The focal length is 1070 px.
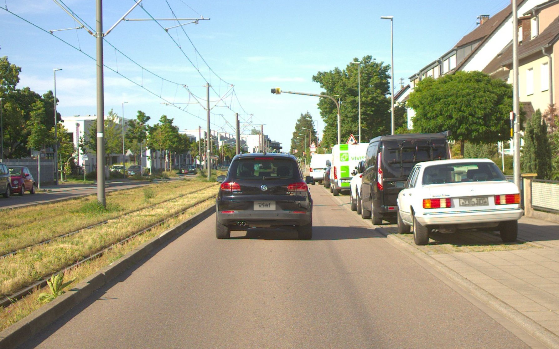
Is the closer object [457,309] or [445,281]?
[457,309]

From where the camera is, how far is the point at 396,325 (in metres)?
9.70

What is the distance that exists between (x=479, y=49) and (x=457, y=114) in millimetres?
35307

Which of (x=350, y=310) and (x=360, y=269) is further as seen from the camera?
(x=360, y=269)

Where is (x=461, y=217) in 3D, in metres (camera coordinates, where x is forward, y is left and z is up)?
(17.43, -2.95, -0.69)

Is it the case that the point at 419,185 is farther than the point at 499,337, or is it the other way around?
the point at 419,185

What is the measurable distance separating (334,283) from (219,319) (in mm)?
3152

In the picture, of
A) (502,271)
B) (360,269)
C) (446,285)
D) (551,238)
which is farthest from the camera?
(551,238)

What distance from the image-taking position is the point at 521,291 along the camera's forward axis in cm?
1190

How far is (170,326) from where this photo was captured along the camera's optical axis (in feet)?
31.9

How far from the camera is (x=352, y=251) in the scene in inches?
688

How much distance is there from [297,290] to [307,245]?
21.1 feet

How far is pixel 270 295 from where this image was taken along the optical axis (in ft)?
39.2

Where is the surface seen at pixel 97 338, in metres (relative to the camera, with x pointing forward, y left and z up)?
(9.06, 1.54, -1.38)

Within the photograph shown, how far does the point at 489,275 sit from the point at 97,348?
6.50 m

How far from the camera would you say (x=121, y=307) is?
1090cm

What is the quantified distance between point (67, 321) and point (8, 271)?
4.76 meters

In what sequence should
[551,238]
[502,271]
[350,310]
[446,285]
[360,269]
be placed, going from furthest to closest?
1. [551,238]
2. [360,269]
3. [502,271]
4. [446,285]
5. [350,310]

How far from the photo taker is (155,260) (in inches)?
633

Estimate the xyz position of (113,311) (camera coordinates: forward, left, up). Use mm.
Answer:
(10587, 1632, -1348)

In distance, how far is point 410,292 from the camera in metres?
12.2

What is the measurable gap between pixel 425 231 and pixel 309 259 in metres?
2.97

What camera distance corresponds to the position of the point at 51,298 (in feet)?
36.5
